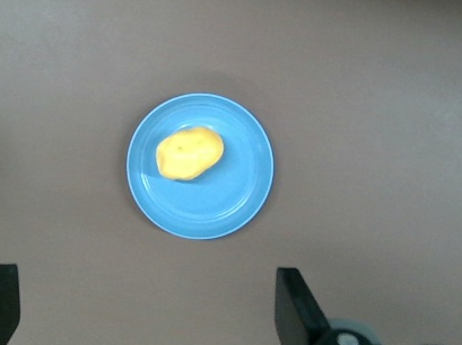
Along the gripper's forward direction, how far do the fingertips have left to the yellow potato seen at (x=189, y=152)? [meters] Tell me briefly.
Estimated 0.400 m.
Where does the yellow potato seen at (x=189, y=152) sit laterally compared with the fingertips? [meters] Tell me briefly.
Best guess: 0.026 m to the right.
